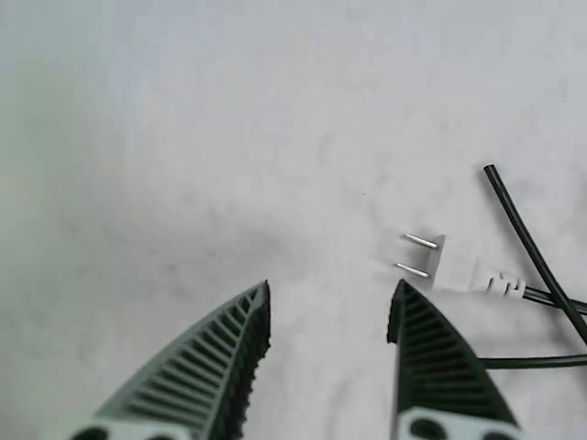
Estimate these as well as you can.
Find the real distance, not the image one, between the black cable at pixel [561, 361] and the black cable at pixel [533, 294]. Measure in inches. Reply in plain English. The real-world distance between the black cable at pixel [561, 361] and the black cable at pixel [533, 294] is approximately 1.1 inches.
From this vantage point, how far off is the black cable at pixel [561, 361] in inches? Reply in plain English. In this image, the depth of the black cable at pixel [561, 361] is roughly 6.5 inches.
